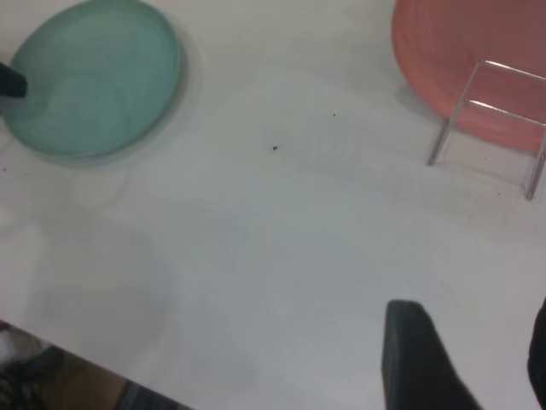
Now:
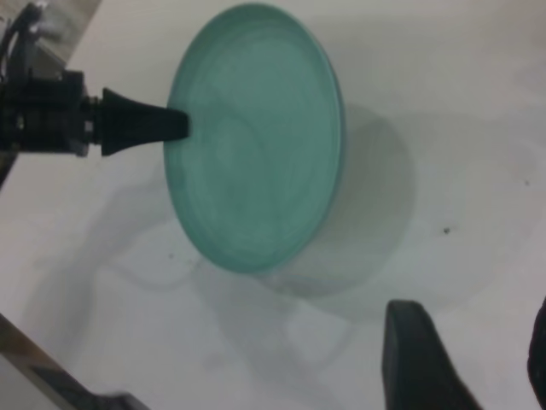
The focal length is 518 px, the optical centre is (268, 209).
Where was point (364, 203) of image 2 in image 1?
[206, 119]
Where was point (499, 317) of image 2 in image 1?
[308, 204]
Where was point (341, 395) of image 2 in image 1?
[182, 270]
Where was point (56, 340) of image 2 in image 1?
out of view
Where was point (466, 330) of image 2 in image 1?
[284, 214]
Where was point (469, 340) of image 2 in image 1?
[286, 221]
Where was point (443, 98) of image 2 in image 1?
[273, 40]
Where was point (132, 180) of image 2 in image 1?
out of view
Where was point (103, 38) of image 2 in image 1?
out of view
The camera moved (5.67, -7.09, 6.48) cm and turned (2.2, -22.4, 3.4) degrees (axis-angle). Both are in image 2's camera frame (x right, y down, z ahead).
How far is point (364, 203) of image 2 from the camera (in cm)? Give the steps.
Same point in image 1: (206, 119)
Lens distortion: small
With the camera's turn undone = (206, 119) rotated by (-2.2, 22.4, -3.4) degrees = (407, 135)
Disparity in y = 135 - 203 = -68 px
Pixels from centre = 135 - 209 = -74 px
Depth = (focal length × move down - pixels from centre × move ahead) / disparity = (518 × (-7.09) - (-74) × 6.48) / (-68) = (-3672.62 - (-479.52)) / (-68) = -3193.1 / (-68) = 47.0 cm
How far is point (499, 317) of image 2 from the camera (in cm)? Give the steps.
Same point in image 1: (308, 204)
Lens distortion: small
With the camera's turn undone = (308, 204) rotated by (-2.2, 22.4, -3.4) degrees = (530, 216)
Disparity in y = 216 - 317 = -101 px
Pixels from centre = 216 - 209 = 7 px
Depth = (focal length × move down - pixels from centre × move ahead) / disparity = (518 × (-7.09) - 7 × 6.48) / (-101) = (-3672.62 - 45.36) / (-101) = -3717.98 / (-101) = 36.8 cm
